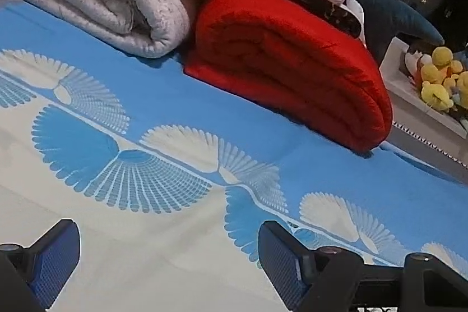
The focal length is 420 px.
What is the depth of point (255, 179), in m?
0.678
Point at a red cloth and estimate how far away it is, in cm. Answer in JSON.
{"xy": [262, 47], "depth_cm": 91.5}
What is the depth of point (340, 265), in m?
0.090
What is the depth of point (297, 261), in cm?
10.0
